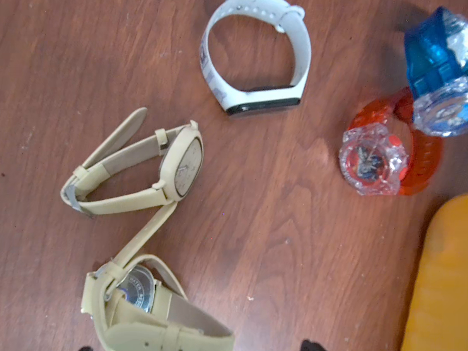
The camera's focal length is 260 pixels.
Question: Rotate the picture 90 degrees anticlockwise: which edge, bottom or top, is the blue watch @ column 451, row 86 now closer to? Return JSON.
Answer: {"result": "top"}

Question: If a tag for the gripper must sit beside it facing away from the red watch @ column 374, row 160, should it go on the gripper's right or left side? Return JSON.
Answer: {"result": "left"}

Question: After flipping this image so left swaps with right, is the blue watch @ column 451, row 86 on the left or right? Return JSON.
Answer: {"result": "left"}

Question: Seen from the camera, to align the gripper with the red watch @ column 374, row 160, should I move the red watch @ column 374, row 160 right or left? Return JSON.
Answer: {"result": "left"}

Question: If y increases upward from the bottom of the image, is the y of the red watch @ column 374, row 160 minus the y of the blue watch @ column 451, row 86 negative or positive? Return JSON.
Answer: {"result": "negative"}

